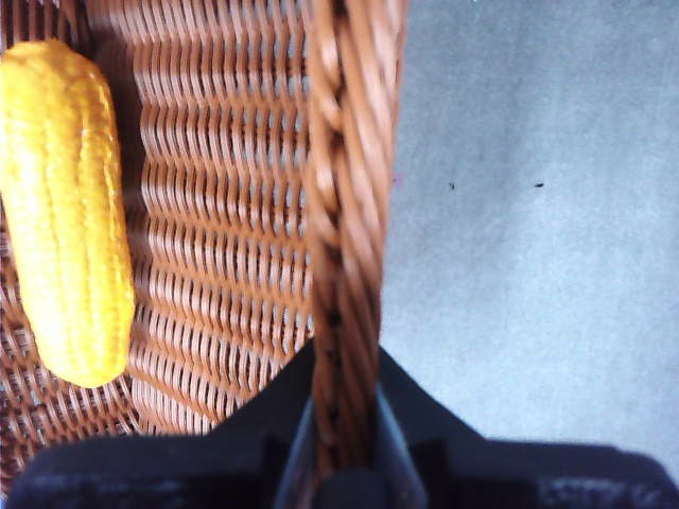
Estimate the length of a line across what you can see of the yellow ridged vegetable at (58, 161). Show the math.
Actual span ≈ 13.8 cm
Opposite edges: (46, 41), (81, 386)
Span in pixels = √((81 − 46)² + (386 − 41)²) = 347 px
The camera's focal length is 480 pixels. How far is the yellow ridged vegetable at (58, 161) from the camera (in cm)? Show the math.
Depth = focal length × actual span ÷ span in pixels = 480 × 13.8 ÷ 347 = 19.1 cm
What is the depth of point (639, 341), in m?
0.313
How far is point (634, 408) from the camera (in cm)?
31.9
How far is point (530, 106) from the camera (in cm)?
30.2
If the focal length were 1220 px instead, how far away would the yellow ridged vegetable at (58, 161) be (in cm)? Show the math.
Depth = focal length × actual span ÷ span in pixels = 1220 × 13.8 ÷ 347 = 48.5 cm
